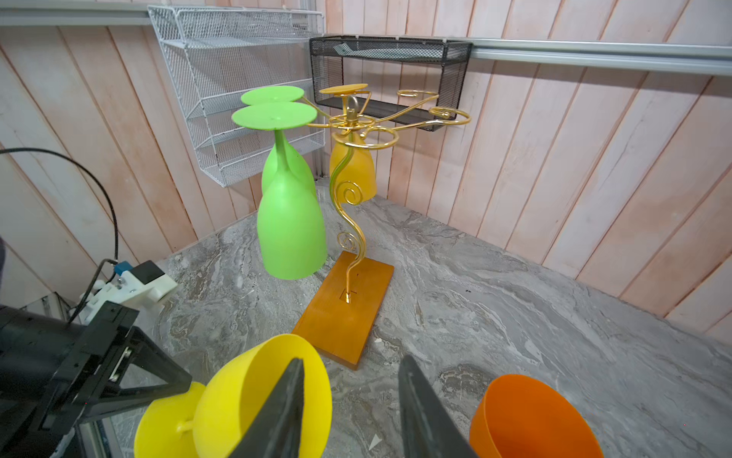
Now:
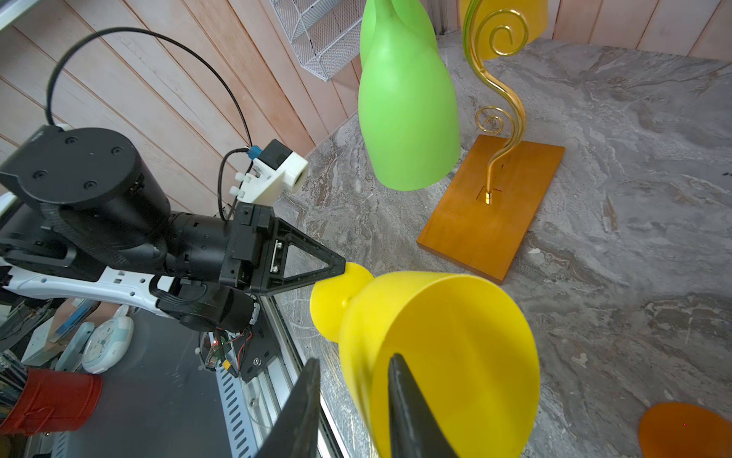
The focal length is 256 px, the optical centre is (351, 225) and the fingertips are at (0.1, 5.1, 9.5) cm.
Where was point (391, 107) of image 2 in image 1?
[283, 220]
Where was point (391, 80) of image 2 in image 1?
[284, 204]
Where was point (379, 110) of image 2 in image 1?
[275, 220]
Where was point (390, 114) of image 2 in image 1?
[282, 225]
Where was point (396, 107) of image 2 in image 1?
[286, 221]
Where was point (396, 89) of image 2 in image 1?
[287, 210]
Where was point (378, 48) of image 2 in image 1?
[277, 183]
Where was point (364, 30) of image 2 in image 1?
[267, 169]
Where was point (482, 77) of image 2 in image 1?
[340, 213]
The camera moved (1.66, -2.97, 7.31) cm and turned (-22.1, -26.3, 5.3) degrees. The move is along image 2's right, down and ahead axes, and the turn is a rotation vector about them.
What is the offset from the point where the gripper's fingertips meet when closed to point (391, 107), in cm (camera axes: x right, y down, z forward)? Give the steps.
In image 1: (283, 220)
Lens distortion: small
With the camera's turn undone = (283, 220) rotated by (22.1, 26.3, -5.3) degrees = (398, 116)
Parallax in y = 116 - 107 = 9 px, too small to triangulate
Depth ≈ 18.4 cm
Right of the camera ≈ 2.9 cm
Down from the camera ≈ -8.0 cm
From the fingertips = (right, down, depth) - fingertips = (2.9, -8.0, 18.4) - (0.1, 5.1, 9.5) = (2.8, -13.1, 8.9) cm
Would closing now pinch that exact spot? no
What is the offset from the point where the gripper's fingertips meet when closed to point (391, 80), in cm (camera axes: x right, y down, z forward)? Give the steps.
In image 1: (284, 204)
Lens distortion: small, but non-square pixels can throw off triangulation
Depth ≈ 17.6 cm
Right of the camera ≈ 2.8 cm
Down from the camera ≈ -9.3 cm
From the fingertips = (right, down, depth) - fingertips = (2.8, -9.3, 17.6) - (0.1, 5.1, 9.5) = (2.7, -14.4, 8.1) cm
Would closing now pinch that exact spot? no
